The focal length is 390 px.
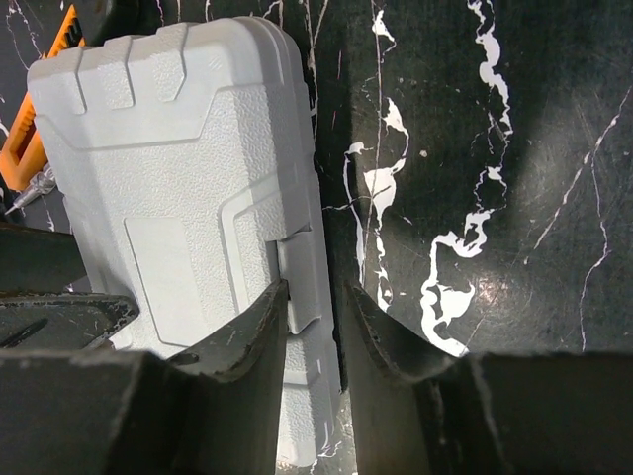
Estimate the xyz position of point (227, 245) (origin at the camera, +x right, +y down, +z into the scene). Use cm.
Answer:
(-3.6, 0.2, 15.1)

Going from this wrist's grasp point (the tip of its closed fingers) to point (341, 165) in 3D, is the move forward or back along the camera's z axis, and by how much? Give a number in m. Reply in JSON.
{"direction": "forward", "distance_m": 0.023}

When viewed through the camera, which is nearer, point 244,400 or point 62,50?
point 244,400

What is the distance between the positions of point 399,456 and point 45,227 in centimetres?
28.9

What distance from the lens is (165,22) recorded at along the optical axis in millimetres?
179

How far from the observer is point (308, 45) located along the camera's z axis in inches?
6.27

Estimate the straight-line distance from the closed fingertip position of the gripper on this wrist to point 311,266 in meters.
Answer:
0.013

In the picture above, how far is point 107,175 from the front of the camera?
16.1 centimetres

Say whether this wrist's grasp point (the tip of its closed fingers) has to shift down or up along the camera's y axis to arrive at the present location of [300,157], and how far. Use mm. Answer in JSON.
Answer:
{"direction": "up", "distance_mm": 51}

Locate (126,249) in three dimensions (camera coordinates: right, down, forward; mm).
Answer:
(-88, 4, 175)

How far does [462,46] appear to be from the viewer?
0.140 m

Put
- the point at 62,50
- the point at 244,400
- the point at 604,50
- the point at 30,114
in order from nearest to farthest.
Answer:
the point at 244,400
the point at 604,50
the point at 62,50
the point at 30,114

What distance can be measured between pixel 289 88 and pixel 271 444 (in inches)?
4.48

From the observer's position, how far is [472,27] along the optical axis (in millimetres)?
137

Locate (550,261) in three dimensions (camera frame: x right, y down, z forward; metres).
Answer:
(0.093, 0.008, 0.155)

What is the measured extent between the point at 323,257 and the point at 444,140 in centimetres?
6.9

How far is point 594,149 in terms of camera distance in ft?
0.447

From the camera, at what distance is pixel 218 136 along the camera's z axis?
0.135 metres

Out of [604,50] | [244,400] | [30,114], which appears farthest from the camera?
[30,114]

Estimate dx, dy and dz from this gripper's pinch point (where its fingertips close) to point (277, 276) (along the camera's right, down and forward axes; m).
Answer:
(-0.015, -0.006, 0.002)

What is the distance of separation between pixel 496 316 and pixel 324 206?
9.1 cm

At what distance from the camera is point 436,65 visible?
14.5cm

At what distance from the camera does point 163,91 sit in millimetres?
135

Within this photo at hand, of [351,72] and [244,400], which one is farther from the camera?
[351,72]

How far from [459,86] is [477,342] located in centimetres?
11.2

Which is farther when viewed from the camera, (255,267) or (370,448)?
(255,267)
